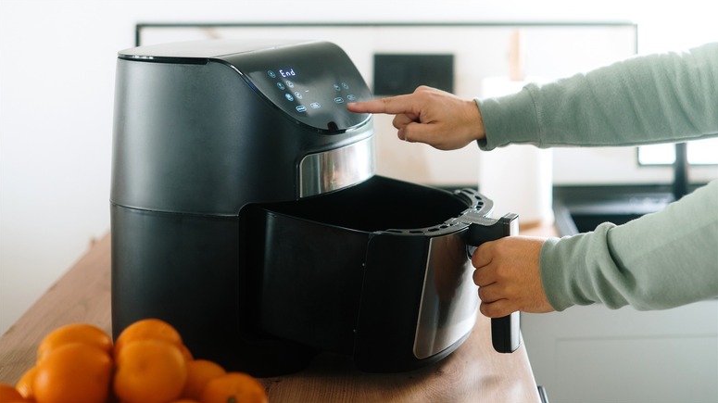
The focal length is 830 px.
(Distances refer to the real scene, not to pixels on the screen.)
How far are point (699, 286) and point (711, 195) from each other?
74 mm

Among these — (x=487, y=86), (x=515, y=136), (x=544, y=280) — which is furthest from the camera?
(x=487, y=86)

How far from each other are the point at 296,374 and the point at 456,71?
0.93 meters

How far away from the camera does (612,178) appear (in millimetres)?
1686

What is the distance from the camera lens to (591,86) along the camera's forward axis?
98 cm

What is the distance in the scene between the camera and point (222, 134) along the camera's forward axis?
749 mm

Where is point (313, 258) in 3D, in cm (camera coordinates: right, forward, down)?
(-4, 77, 5)

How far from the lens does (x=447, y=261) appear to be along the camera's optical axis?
0.77m

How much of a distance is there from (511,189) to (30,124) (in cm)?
94

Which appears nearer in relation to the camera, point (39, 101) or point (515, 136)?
point (515, 136)

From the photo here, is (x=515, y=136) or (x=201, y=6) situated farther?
(x=201, y=6)

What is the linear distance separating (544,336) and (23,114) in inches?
42.2

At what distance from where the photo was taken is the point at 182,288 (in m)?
0.79

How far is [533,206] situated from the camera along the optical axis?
1.47m

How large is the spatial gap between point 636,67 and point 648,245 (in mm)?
371

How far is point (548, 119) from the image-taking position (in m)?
0.98

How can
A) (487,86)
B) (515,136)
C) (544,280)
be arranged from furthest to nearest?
(487,86) > (515,136) > (544,280)

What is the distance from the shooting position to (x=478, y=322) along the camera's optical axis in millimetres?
1006

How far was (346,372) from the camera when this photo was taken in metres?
0.86

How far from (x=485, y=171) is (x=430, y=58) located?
0.91 feet

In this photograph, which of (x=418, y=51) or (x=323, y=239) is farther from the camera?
(x=418, y=51)

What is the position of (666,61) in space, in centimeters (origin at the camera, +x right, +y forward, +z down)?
(36, 98, -17)

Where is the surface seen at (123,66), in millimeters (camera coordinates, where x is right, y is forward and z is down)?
(-223, 786, -128)
